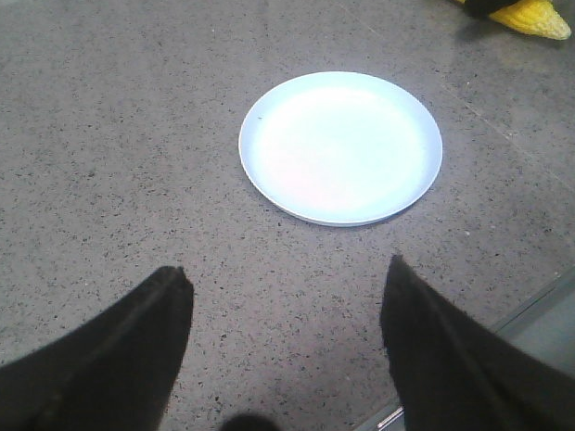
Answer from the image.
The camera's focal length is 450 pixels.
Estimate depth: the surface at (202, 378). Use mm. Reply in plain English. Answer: The surface at (202, 378) is at a depth of 319 mm.
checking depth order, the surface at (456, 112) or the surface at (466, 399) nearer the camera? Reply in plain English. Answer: Of the surface at (456, 112) and the surface at (466, 399), the camera is closer to the surface at (466, 399).
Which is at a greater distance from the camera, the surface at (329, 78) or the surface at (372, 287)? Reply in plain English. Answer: Comparing the surface at (372, 287) and the surface at (329, 78), the more distant object is the surface at (329, 78).
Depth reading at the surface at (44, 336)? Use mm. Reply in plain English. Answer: The z-distance from the camera to the surface at (44, 336) is 338 mm.
